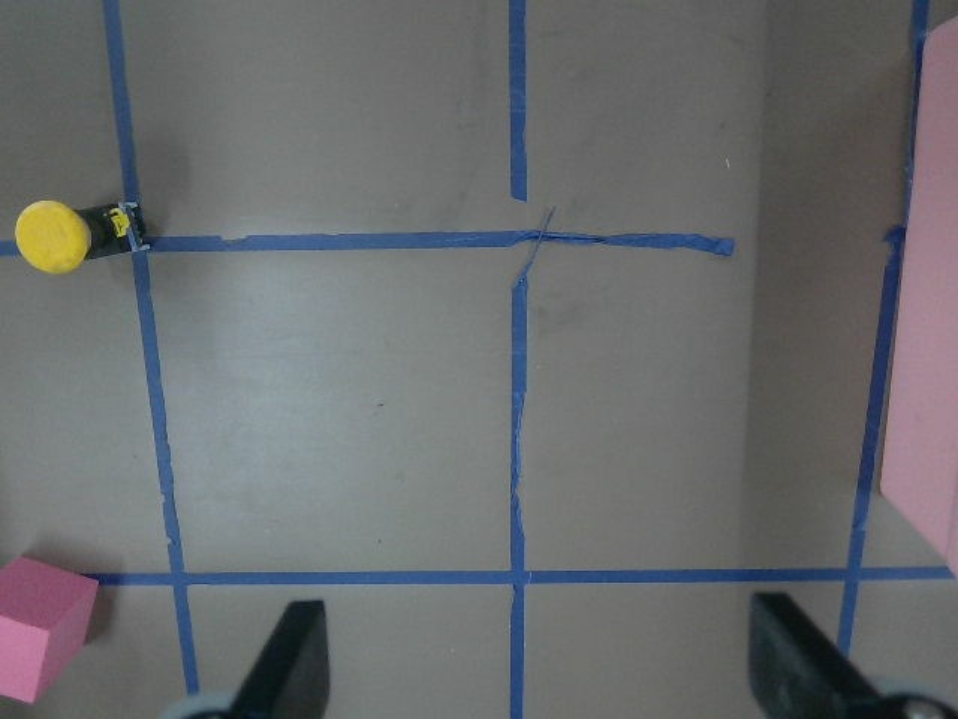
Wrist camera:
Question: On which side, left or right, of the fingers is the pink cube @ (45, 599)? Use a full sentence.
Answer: The side of the gripper that the pink cube @ (45, 599) is on is the left.

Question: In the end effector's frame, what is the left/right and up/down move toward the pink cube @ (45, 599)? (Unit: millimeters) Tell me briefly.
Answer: You'd move 307 mm left and 132 mm down.

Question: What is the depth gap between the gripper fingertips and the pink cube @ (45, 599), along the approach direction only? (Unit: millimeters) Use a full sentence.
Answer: The fingertips would draw level with the pink cube @ (45, 599) after a forward move of 287 mm.

